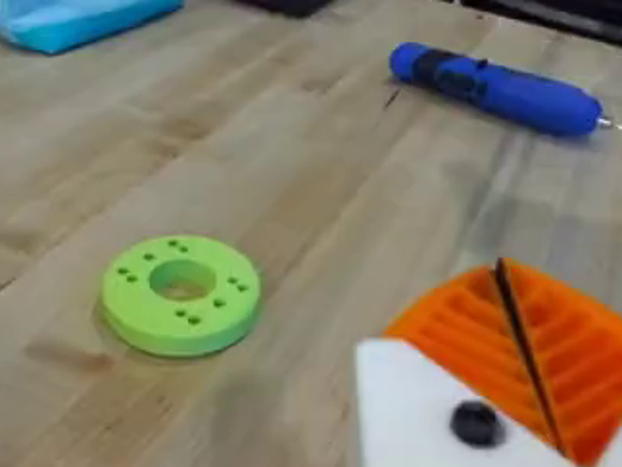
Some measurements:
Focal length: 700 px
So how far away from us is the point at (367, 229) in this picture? 0.495 m
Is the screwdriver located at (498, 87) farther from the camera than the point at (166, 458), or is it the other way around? the screwdriver located at (498, 87)
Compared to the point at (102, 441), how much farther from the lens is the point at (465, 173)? 0.248 m
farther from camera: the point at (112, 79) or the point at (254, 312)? the point at (112, 79)
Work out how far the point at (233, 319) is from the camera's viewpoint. 0.378 m
